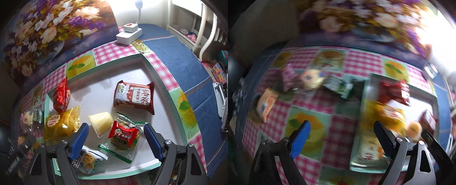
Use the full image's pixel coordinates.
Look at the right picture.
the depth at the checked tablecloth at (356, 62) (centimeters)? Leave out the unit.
27.0

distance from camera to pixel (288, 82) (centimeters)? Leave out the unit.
21.8

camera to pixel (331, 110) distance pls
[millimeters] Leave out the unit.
210

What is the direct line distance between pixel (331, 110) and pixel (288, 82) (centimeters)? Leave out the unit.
15.2

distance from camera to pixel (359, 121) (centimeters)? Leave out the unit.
16.7

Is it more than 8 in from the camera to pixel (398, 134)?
no

